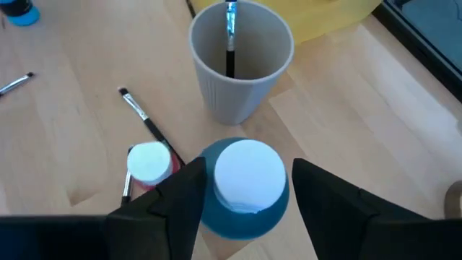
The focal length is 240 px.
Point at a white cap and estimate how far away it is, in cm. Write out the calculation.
Position in the image: (149, 165)
Edges: (127, 163), (172, 163)
Apparent span = 172 - 127 = 45 px
True span ≈ 2.7 cm
Depth = focal length * true span / apparent span = 240 * 2.7 / 45 = 14.4 cm
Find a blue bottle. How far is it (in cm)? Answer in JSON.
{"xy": [22, 13], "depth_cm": 27.9}
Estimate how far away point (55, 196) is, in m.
0.224
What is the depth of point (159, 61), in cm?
29.4
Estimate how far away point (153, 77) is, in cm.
28.5
